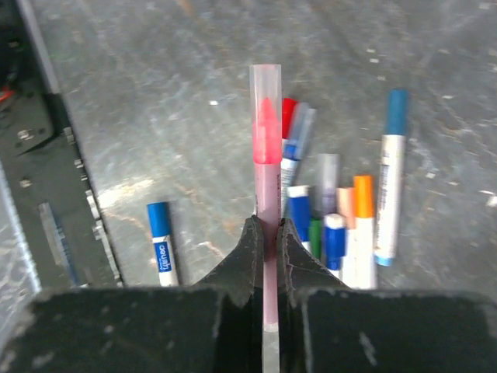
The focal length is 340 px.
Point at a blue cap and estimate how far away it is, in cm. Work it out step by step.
Pixel: (397, 99)
Opposite edges: (395, 134), (398, 89)
Span in pixels = √((398 − 395)² + (134 − 89)²) = 45 px
Physical span ≈ 3.1 cm
Depth = focal length × physical span / span in pixels = 340 × 3.1 / 45 = 23.4 cm
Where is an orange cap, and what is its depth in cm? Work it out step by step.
Pixel: (363, 179)
Opposite edges: (362, 175), (365, 217)
Span in pixels = √((365 − 362)² + (217 − 175)²) = 42 px
Physical span ≈ 3.0 cm
Depth = focal length × physical span / span in pixels = 340 × 3.0 / 42 = 24.3 cm
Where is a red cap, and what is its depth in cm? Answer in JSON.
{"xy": [290, 102], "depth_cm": 25.3}
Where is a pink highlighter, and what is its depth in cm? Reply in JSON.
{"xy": [265, 73], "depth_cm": 14.0}
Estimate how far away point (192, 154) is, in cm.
29.6
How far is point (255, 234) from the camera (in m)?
0.120
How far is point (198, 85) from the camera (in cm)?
28.8
